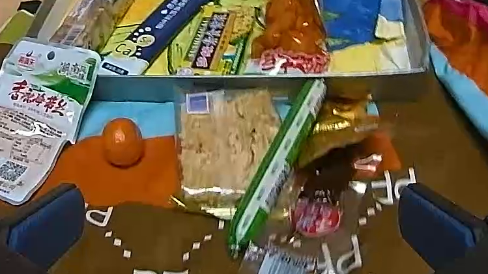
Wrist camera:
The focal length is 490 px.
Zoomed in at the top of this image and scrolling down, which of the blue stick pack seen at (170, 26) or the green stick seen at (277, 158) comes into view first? the blue stick pack
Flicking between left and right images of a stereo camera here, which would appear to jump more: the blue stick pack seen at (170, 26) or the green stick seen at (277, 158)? the green stick
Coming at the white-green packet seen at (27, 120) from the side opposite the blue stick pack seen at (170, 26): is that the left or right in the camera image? left
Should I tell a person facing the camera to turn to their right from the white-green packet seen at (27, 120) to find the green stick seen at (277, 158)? no
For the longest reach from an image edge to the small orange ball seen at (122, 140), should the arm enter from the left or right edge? right
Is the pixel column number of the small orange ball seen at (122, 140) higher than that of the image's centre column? no
